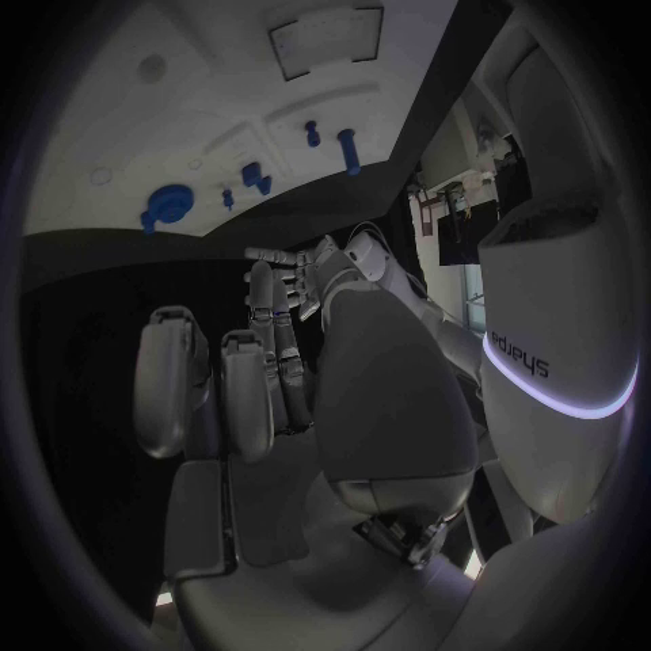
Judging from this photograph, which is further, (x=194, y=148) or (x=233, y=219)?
(x=233, y=219)

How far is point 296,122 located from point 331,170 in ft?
0.404

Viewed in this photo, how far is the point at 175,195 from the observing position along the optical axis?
15.1cm

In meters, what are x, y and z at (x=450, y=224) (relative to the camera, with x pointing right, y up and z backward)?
(0.893, 0.552, -0.991)

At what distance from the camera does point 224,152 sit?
0.141 meters

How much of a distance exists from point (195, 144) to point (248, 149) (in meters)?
0.057

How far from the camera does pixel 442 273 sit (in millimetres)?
2453

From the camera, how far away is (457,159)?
0.693m

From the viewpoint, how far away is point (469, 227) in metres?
0.881

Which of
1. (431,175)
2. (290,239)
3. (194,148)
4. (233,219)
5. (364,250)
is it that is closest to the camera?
(194,148)

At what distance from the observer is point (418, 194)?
1723mm

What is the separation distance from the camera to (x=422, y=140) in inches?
7.87

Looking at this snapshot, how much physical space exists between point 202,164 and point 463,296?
3.546 metres

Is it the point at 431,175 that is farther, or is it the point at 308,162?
the point at 431,175

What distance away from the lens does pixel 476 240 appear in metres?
0.865

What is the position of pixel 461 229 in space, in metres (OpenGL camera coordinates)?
(0.944, 0.510, -0.942)

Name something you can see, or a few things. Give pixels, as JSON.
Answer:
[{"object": "knob", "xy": [166, 204]}, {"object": "board", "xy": [204, 121]}]

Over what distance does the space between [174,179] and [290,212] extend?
266 mm
